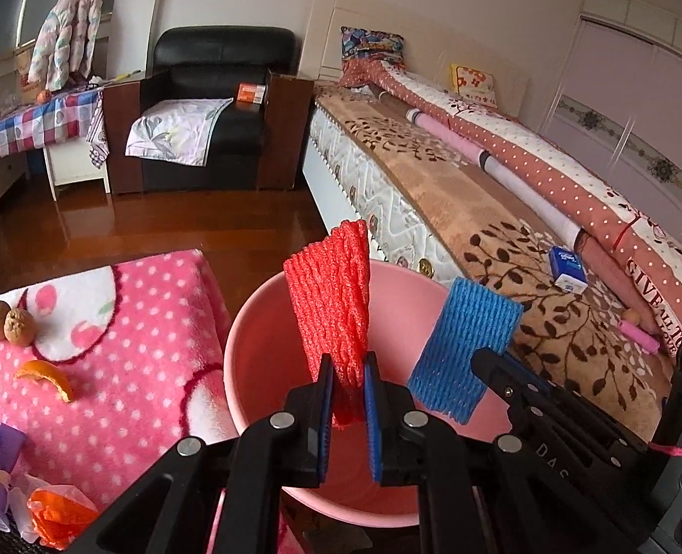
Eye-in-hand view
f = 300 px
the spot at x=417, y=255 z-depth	56 centimeters
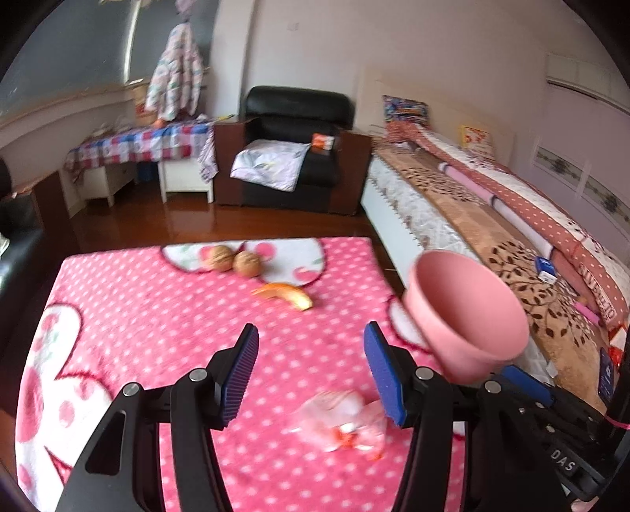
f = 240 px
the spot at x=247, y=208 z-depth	147 centimeters
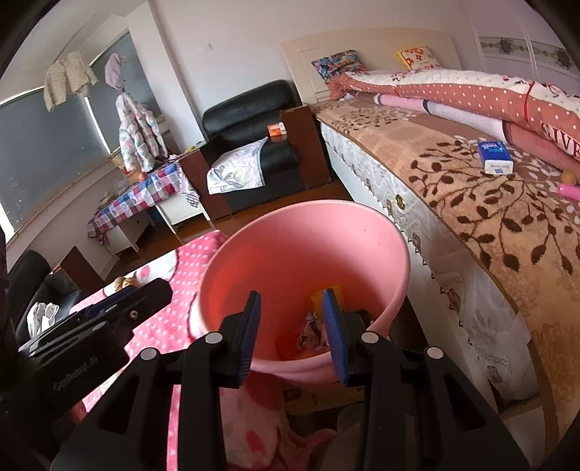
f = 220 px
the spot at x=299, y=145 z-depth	128 centimeters
